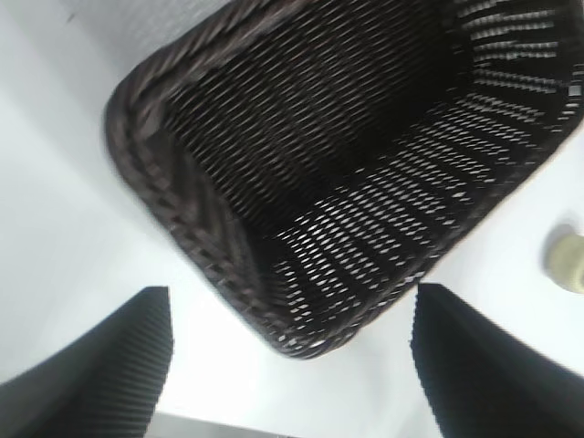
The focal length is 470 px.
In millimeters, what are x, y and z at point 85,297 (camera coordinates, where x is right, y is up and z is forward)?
(-139, -60, 311)

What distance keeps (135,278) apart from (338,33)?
0.219m

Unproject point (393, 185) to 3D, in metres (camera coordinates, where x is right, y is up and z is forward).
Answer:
(0.071, 0.016, 0.349)

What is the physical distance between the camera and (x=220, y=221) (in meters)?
0.279

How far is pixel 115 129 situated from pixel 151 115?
0.054 ft

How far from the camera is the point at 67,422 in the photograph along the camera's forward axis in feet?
0.211

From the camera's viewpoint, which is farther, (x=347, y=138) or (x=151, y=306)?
(x=347, y=138)

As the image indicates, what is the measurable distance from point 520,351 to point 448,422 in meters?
0.027

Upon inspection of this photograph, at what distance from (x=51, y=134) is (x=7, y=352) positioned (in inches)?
5.66

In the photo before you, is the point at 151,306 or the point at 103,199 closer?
the point at 151,306

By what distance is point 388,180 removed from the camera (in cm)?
35.3

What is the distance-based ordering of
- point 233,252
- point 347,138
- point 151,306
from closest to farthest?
point 151,306
point 233,252
point 347,138

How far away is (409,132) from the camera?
0.367m

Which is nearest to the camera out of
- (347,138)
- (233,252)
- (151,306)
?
(151,306)

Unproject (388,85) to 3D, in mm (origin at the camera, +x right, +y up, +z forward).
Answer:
(68, 91, 354)

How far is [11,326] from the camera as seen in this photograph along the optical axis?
0.299 meters

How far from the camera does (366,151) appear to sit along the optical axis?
0.357 m

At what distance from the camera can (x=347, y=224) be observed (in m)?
0.339

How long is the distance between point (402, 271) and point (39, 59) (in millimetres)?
245

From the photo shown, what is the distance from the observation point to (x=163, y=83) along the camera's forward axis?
0.198 m

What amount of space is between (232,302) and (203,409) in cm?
18.0

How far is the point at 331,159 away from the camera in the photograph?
0.350 meters
